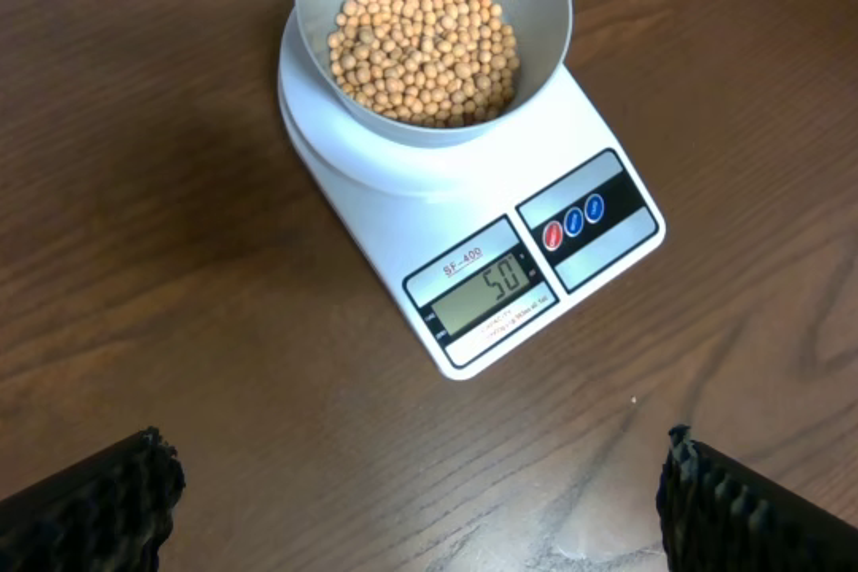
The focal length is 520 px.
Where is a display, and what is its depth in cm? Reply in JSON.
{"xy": [499, 283], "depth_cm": 27.2}
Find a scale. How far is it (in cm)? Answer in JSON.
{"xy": [499, 223], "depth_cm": 27.3}
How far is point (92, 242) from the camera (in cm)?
27.1
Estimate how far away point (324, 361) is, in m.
0.274
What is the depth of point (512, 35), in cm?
26.3
